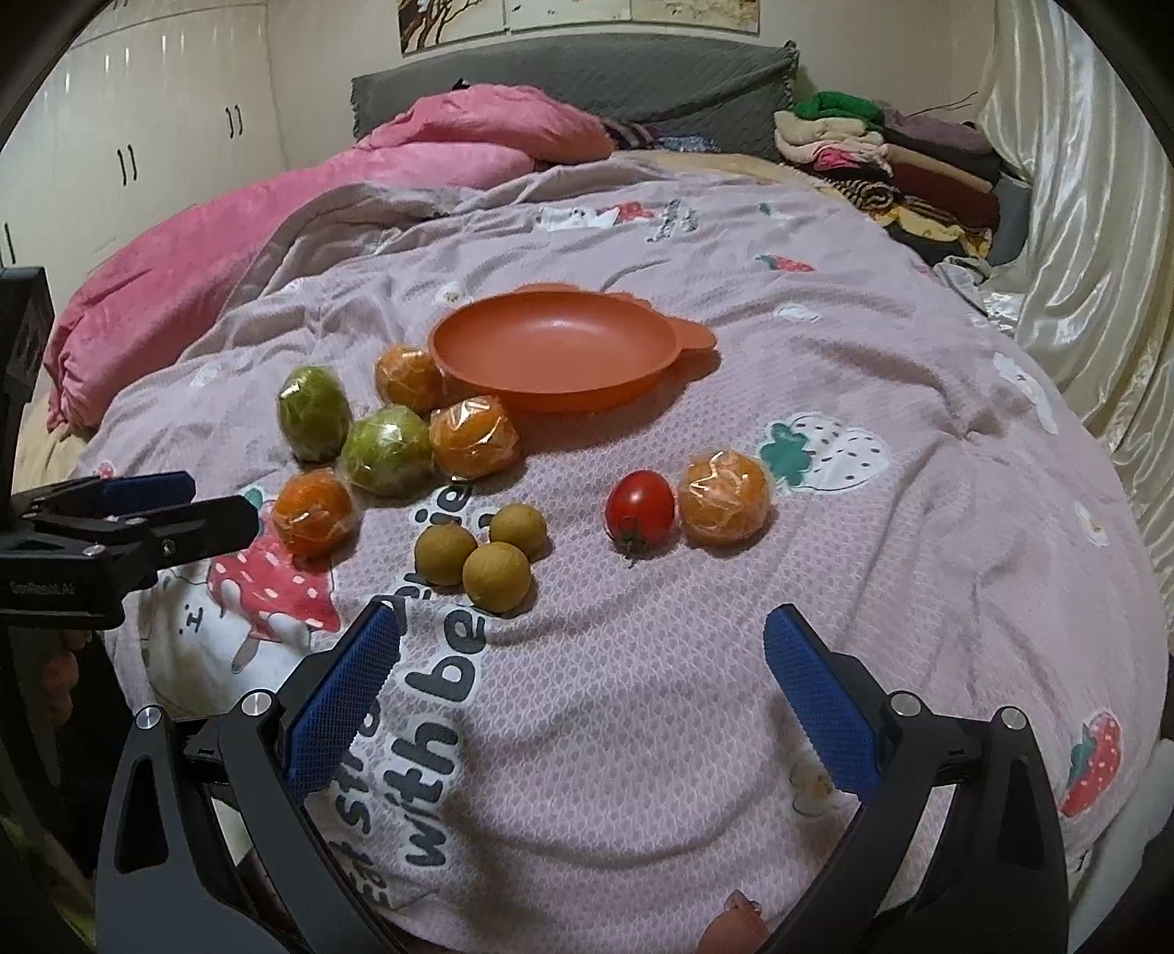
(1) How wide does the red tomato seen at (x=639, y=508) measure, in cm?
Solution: ~2.8 cm
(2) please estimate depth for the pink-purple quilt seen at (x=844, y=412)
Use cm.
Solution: ~21.8 cm
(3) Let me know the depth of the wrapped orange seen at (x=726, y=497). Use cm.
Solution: ~16.2 cm
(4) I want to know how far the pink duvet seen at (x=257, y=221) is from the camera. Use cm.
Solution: ~37.1 cm
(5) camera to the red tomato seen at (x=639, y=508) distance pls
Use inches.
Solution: ~6.8 in
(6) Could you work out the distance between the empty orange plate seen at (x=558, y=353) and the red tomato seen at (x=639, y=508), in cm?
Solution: ~13.9 cm
